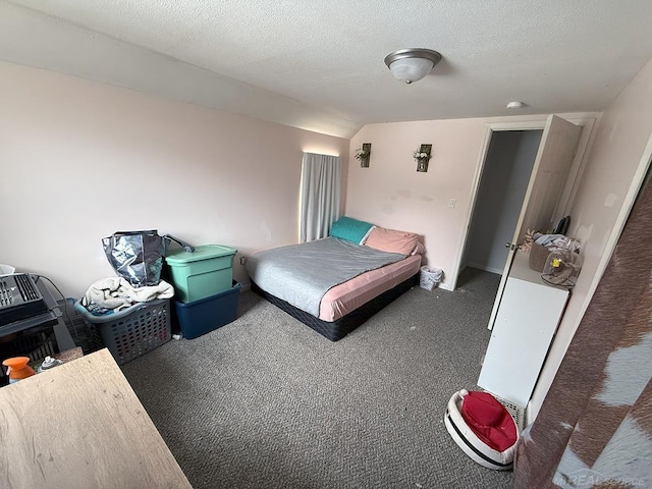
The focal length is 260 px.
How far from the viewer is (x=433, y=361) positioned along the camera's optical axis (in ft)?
6.70

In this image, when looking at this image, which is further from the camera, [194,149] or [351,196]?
[351,196]

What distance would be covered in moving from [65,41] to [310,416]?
2.56m

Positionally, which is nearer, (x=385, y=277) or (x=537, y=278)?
(x=537, y=278)

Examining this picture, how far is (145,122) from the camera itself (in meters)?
2.00

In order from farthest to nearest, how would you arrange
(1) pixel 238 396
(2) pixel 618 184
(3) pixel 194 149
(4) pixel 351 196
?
(4) pixel 351 196, (3) pixel 194 149, (1) pixel 238 396, (2) pixel 618 184

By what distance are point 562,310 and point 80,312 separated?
9.80ft

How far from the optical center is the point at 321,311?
215 cm

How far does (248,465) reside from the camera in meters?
1.28

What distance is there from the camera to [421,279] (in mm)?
3350

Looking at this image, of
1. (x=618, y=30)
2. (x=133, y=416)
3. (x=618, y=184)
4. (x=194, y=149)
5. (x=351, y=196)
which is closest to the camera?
(x=133, y=416)

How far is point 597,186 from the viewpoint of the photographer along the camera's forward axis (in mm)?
1700

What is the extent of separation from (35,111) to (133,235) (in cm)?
89

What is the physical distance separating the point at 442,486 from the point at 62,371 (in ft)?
5.36

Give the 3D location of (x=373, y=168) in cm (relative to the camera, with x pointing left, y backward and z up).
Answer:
(-68, -374, 110)

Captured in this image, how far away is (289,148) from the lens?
3.10 meters

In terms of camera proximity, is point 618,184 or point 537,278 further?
point 537,278

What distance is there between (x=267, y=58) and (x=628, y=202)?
1958 mm

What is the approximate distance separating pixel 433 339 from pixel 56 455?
2362mm

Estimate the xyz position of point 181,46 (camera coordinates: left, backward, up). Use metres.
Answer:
(0.86, -1.54, 1.18)

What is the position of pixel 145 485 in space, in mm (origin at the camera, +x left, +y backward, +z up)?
(382, -545, -508)

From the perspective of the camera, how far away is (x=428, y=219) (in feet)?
11.1

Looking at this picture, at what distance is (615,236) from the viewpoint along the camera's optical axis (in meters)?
1.08
